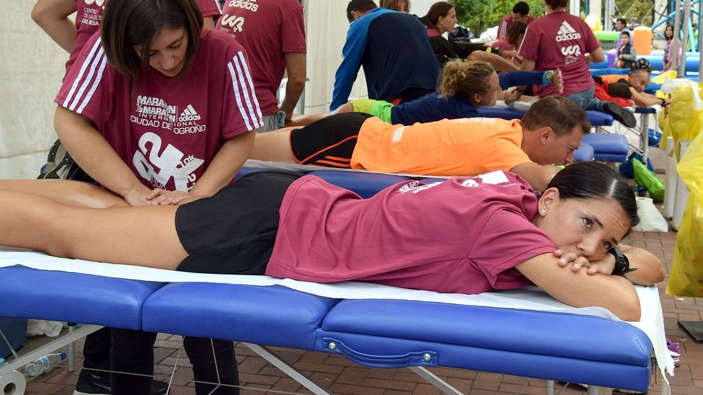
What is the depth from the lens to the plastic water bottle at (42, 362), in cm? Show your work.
Opposite edges: (23, 373), (66, 354)
Actual size across the line of sight ≈ 15.6 cm
Size in pixels = √((66 - 23)² + (373 - 354)²) = 47 px
Focal length ≈ 810 px
Depth = focal length · actual size / size in pixels = 810 · 15.6 / 47 = 268.9 cm
